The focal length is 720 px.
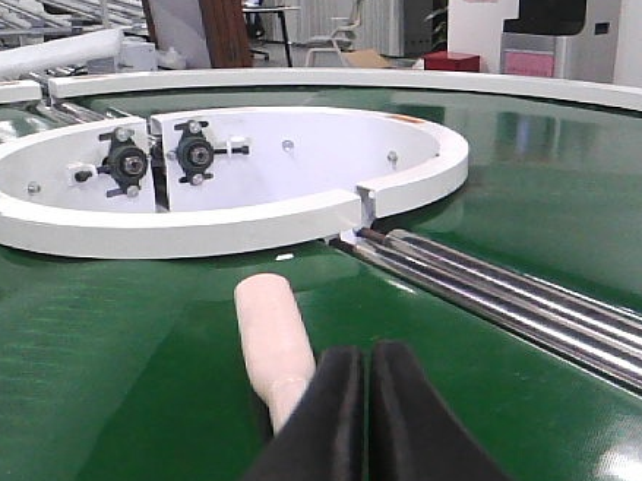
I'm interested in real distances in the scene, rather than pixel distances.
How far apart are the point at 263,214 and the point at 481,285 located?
0.710 feet

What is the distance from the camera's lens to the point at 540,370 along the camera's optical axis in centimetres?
48.5

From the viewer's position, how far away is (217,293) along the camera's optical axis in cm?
61.5

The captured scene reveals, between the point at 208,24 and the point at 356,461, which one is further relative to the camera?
the point at 208,24

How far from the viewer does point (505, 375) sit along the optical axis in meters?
0.48

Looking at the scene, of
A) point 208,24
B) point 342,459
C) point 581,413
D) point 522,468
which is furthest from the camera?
point 208,24

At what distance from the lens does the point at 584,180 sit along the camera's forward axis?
0.91 m

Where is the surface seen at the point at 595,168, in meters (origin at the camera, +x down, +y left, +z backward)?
(-0.097, -0.373, -0.963)

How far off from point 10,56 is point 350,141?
1167 millimetres

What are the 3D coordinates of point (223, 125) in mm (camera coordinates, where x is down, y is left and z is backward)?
(-192, 162, -1203)

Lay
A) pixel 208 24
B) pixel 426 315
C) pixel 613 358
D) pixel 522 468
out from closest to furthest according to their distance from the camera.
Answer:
pixel 522 468
pixel 613 358
pixel 426 315
pixel 208 24

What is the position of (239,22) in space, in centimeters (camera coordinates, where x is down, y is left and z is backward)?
(-64.4, 24.1, -213.3)

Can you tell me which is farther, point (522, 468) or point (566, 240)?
point (566, 240)

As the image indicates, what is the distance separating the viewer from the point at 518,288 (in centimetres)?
60.9

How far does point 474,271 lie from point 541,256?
79 mm

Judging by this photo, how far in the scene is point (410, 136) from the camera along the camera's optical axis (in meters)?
1.07

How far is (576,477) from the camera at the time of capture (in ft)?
1.26

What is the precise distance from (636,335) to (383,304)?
19.2cm

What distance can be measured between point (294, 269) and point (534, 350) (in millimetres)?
238

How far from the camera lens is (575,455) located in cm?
40.2

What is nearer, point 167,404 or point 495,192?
point 167,404

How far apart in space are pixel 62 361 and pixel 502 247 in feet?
1.34

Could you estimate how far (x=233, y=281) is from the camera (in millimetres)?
639
